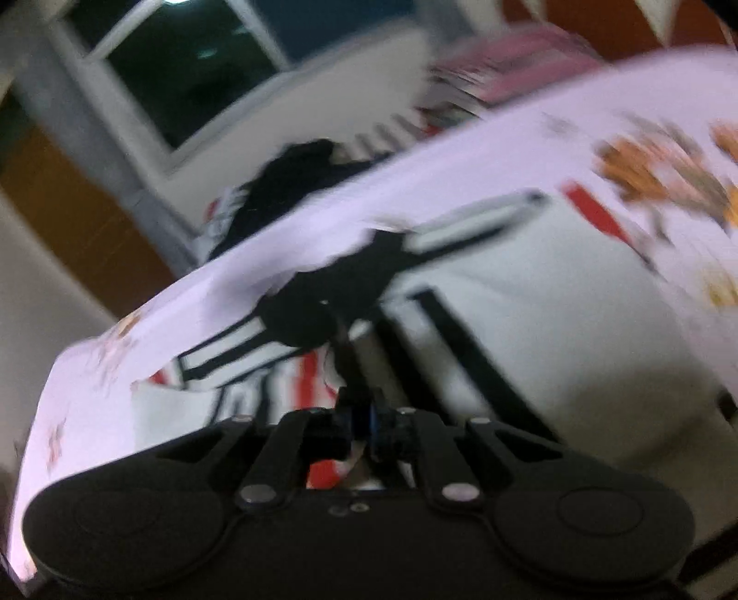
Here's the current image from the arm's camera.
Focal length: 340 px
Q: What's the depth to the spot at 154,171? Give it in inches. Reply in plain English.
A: About 61.7 inches from the camera.
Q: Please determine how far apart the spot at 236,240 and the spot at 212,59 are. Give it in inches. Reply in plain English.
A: My estimate is 44.3 inches.
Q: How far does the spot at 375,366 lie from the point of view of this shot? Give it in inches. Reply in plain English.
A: Looks like 8.7 inches.
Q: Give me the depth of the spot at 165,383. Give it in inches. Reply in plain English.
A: It's roughly 12.8 inches from the lens.
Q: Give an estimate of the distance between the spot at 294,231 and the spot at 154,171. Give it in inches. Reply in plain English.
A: roughly 68.2 inches
